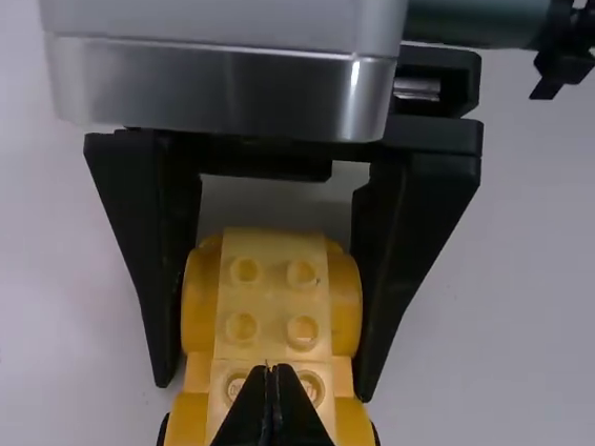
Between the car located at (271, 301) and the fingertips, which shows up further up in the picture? In the picture, the car located at (271, 301) appears further up.
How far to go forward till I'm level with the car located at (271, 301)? About 1.0 inches, forward only.
